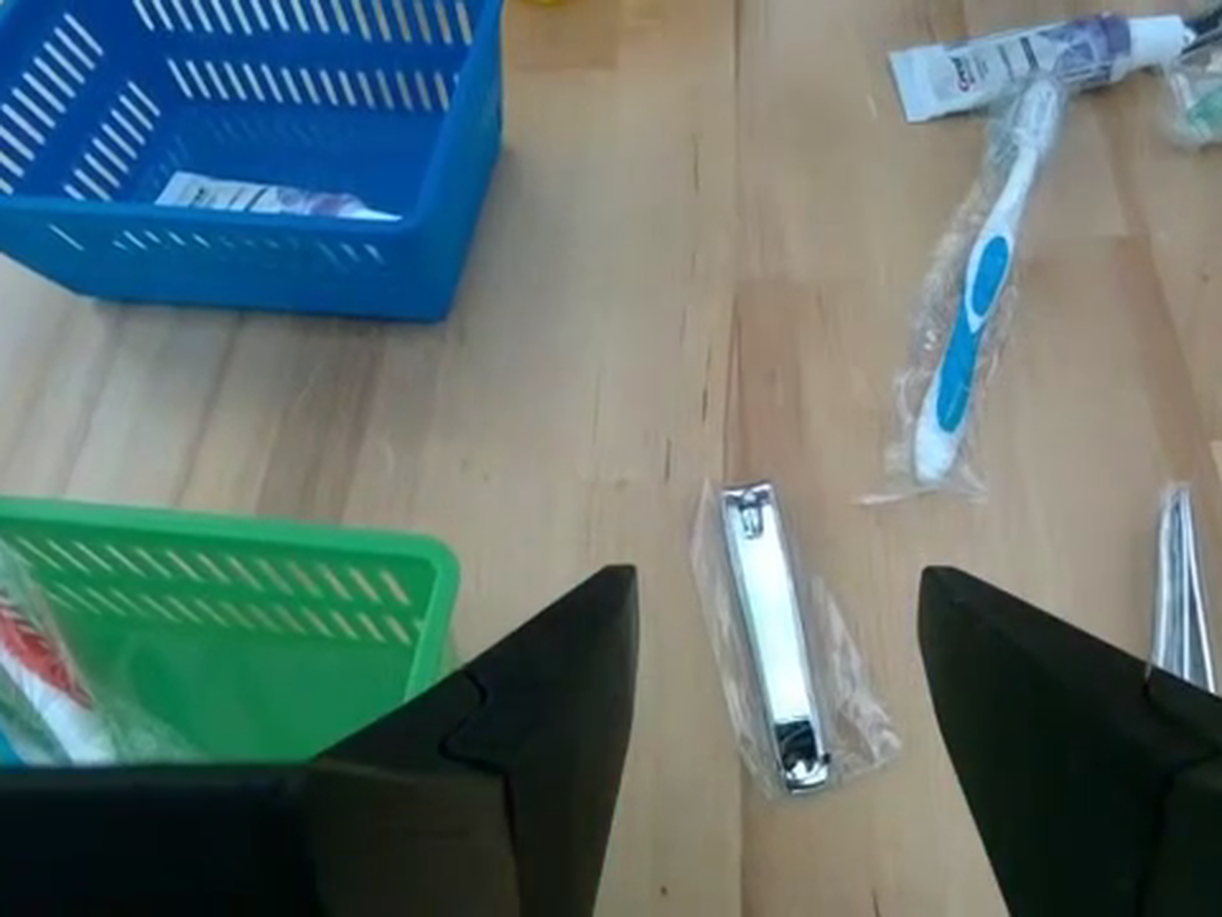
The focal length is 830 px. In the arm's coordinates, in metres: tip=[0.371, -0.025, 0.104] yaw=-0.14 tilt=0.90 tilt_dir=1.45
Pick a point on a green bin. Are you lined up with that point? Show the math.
Green bin: at (220, 612)
Going straight down, the gripper lands at: (761, 773)
Gap right in the picture ≈ -0.130 m
Gap up in the picture ≈ 0.031 m
Picture right, in the arm's axes = (cos(yaw), sin(yaw)) = (cos(-0.14), sin(-0.14)) = (0.990, -0.140)
Picture up, in the arm's axes = (-sin(yaw), cos(yaw)) = (0.140, 0.990)
Move = gap right · picture right + gap up · picture up = -0.130 · (0.990, -0.140) + 0.031 · (0.140, 0.990) = (-0.124, 0.049) m
Target = tip + move = (0.371, -0.025) + (-0.124, 0.049) = (0.247, 0.024) m
Distance to move = √((-0.124)² + 0.049²) = 0.133 m
Lined up (within 0.02 m)? 0.133 ≥ 0.02, so no
